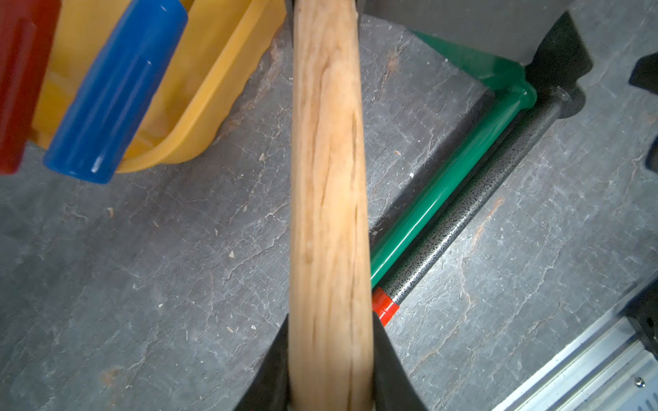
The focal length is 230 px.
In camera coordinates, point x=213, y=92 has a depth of 5.6 inches.
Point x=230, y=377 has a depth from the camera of 8.5 inches.
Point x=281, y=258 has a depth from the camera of 8.6 inches.
